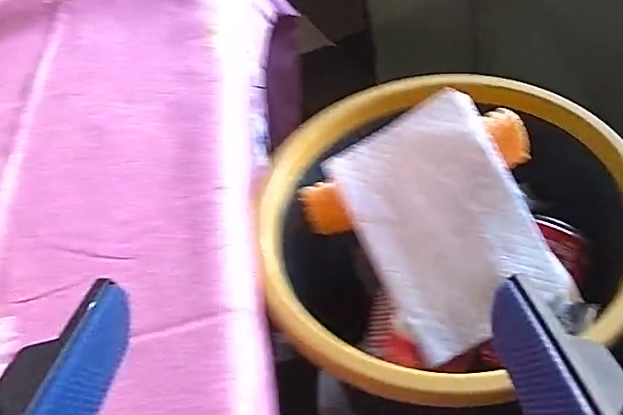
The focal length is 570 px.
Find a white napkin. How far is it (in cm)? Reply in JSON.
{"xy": [443, 220], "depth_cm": 29.4}
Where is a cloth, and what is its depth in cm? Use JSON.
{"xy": [67, 133], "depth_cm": 34.0}
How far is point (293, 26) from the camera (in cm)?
66.3
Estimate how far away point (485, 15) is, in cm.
80.1
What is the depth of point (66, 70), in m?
0.41
